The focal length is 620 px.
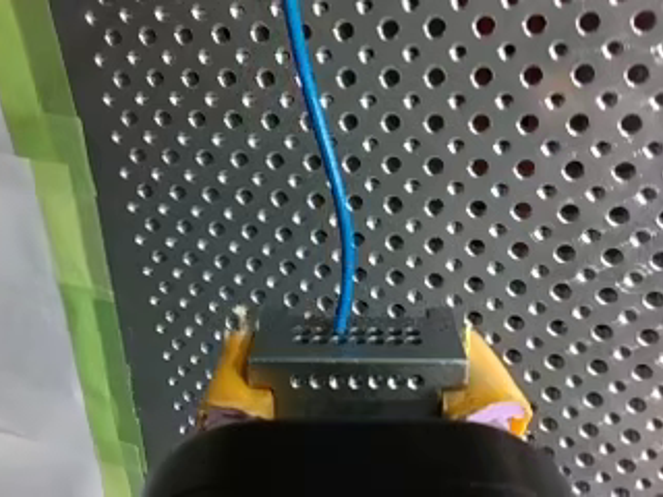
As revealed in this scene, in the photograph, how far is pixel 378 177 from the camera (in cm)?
30.0

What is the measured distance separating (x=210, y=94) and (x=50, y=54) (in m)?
0.09

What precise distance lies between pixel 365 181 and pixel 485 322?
0.09 metres

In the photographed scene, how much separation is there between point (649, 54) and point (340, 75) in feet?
0.42

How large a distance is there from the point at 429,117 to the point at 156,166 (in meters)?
0.15

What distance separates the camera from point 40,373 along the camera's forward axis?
0.45m

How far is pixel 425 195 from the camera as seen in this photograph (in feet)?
0.97

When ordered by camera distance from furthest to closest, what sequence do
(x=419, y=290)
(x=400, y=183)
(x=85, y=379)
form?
1. (x=85, y=379)
2. (x=419, y=290)
3. (x=400, y=183)

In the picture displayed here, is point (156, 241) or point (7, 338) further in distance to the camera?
point (7, 338)

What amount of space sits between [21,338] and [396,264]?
0.941 feet

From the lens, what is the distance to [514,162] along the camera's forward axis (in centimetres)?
27.6

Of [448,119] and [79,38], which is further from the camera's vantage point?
[79,38]

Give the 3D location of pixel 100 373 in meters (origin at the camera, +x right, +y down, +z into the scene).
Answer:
(-0.156, 0.085, 0.425)

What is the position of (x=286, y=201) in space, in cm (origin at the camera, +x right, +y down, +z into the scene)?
(-2.3, -2.4, 32.2)

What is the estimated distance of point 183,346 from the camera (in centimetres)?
39.0

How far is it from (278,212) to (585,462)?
213 millimetres

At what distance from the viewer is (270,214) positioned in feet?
1.09

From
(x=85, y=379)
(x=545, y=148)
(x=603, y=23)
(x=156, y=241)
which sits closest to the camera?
(x=603, y=23)

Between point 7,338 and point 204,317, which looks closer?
point 204,317

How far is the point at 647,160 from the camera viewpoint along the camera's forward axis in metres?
0.26

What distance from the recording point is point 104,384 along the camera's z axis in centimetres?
42.8

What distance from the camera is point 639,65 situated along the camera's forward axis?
24.6 centimetres

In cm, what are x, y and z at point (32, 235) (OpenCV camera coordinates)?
(-18.5, -0.8, 39.3)
